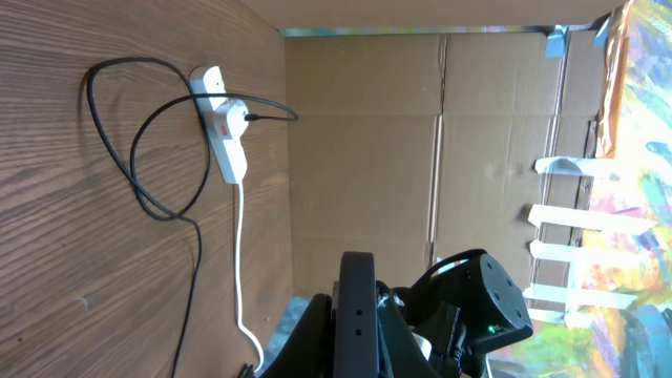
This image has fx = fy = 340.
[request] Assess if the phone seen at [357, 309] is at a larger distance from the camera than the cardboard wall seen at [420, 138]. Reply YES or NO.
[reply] NO.
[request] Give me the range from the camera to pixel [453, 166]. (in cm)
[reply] 98.8 centimeters.
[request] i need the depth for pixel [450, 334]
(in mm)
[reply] 247 millimeters.
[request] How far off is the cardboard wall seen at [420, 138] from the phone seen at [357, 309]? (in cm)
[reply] 95.0 centimeters.
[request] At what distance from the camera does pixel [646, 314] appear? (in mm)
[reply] 1019 millimeters.
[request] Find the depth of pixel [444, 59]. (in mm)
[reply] 922 millimeters.
